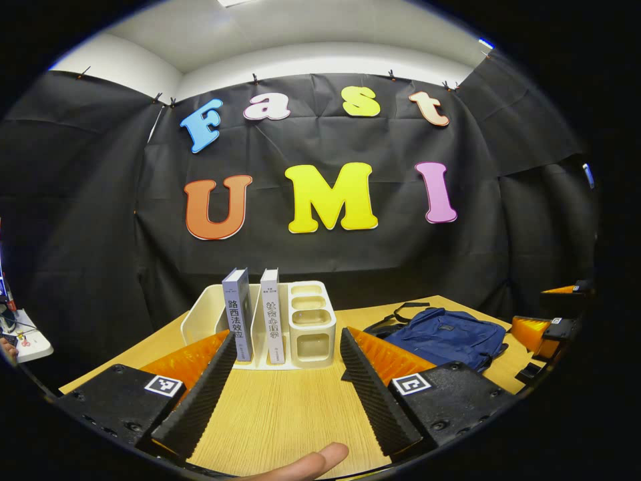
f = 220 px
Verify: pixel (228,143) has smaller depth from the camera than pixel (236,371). No
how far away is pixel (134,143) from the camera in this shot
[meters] Close to 0.63 m.
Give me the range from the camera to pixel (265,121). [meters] Approximately 0.81 m.
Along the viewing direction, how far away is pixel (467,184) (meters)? The camera is 0.71 m from pixel (467,184).
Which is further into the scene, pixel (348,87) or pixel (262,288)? pixel (348,87)
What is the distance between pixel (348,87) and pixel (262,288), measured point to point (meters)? Roughly 1.16 m in a straight line.
